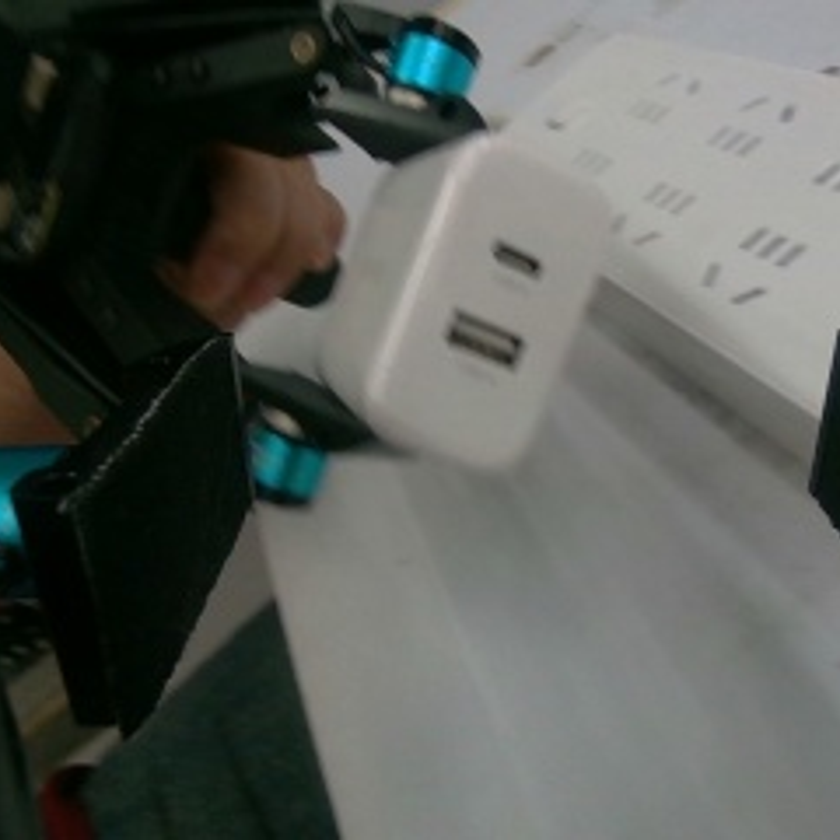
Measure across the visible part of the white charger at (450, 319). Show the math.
True size ≈ 5.0 cm
Edge pixels: (399, 442), (522, 149)
Size in pixels = √((522 - 399)² + (442 - 149)²) = 318 px
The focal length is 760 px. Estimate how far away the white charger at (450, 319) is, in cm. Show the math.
Depth = focal length × true size / size in pixels = 760 × 5.0 / 318 = 11.9 cm
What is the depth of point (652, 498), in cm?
20.1
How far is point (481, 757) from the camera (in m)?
0.18
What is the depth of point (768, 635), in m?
0.17
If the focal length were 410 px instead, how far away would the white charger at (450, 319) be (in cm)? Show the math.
Depth = focal length × true size / size in pixels = 410 × 5.0 / 318 = 6.4 cm
